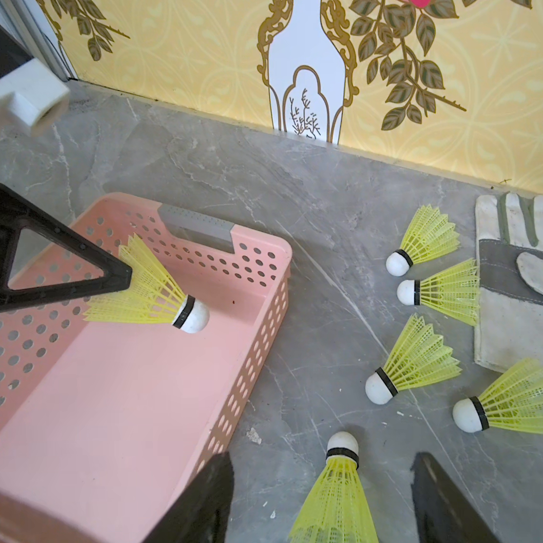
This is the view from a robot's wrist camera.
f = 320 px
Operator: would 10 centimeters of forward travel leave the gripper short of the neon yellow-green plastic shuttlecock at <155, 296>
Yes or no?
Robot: Yes
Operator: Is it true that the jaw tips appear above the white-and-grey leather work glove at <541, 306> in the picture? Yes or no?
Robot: No.
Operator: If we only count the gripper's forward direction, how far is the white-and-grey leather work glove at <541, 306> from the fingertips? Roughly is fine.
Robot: About 25 centimeters along the axis.
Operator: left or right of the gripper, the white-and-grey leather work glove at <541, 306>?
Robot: Right, I think.
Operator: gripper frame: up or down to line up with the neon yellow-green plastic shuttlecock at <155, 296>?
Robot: Move down.
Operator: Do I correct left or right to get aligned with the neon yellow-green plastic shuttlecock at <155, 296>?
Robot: Going by the photo, left.
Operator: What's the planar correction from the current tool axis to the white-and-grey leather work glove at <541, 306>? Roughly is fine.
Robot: Move 25 centimeters right and 9 centimeters down.
